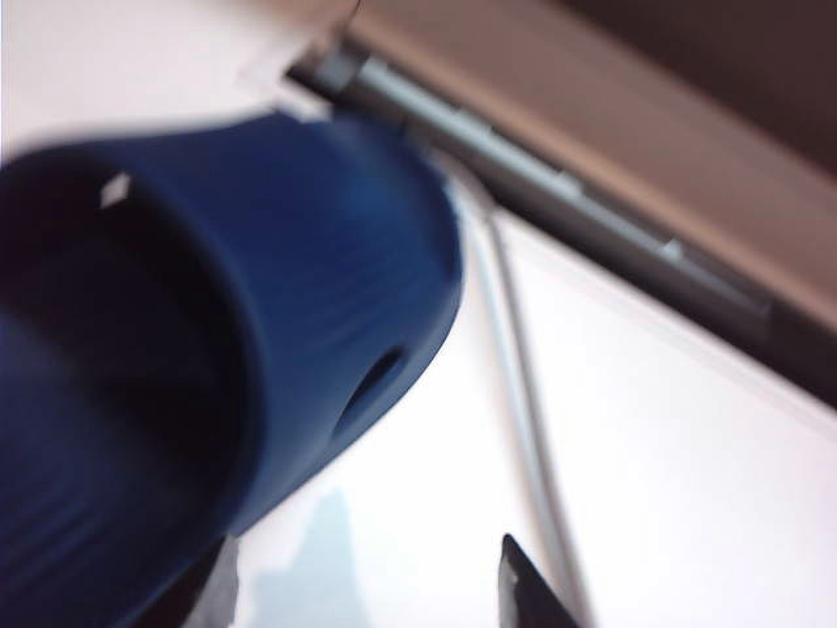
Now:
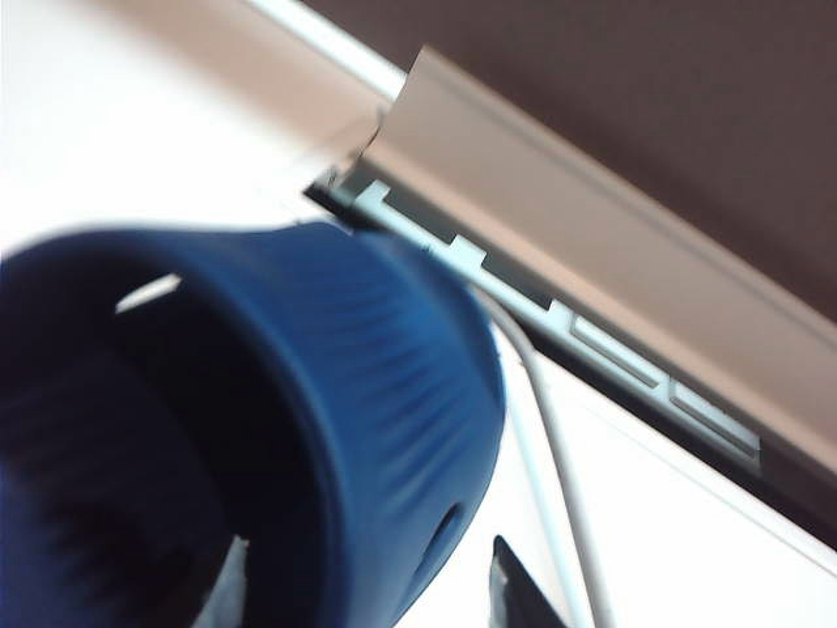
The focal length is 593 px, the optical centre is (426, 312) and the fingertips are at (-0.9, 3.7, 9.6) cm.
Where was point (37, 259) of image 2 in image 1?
[17, 168]
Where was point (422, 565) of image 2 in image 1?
[351, 406]
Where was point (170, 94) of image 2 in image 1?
out of view
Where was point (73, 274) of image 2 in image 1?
[50, 181]
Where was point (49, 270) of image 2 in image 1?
[28, 180]
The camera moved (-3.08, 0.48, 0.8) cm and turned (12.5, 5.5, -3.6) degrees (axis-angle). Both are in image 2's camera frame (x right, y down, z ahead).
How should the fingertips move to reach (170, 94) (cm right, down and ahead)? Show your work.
In image 1: out of view, so can't triangulate
Estimated depth ≈ 28.6 cm
Right of the camera ≈ -12.2 cm
Down from the camera ≈ -10.4 cm
From the fingertips = (right, down, depth) - fingertips = (-12.2, -10.4, 28.6) - (-0.9, 3.7, 9.6) = (-11.3, -14.1, 19.0) cm
Between the fingers? no
